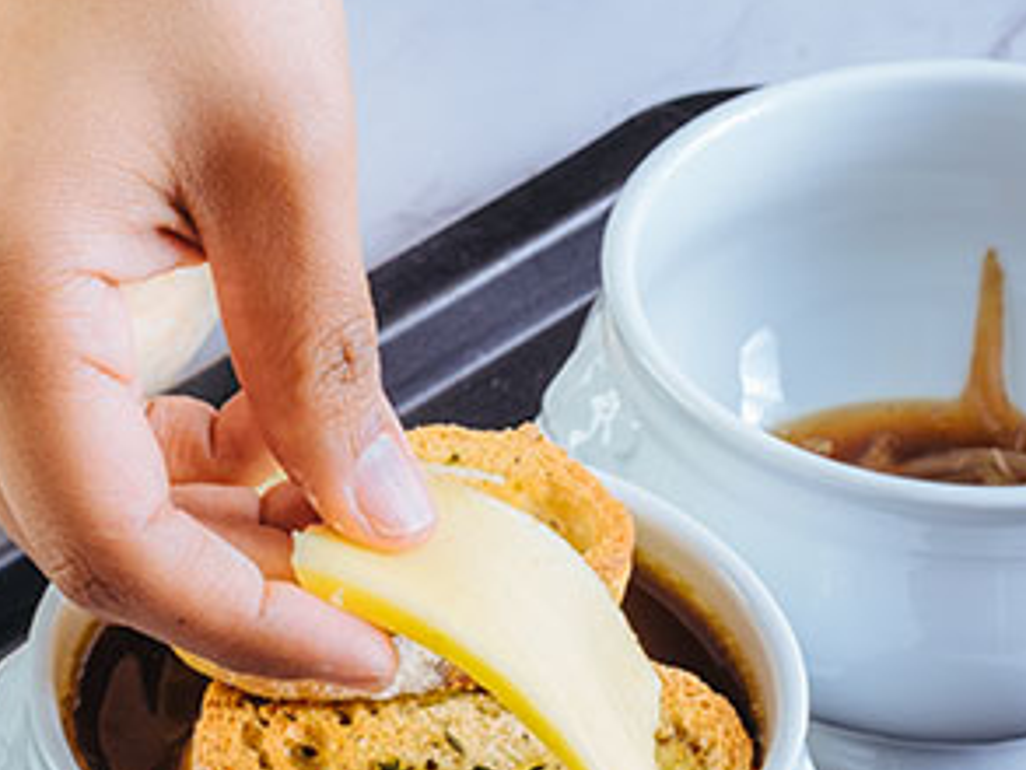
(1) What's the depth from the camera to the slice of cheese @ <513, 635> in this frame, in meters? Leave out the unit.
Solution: 0.720
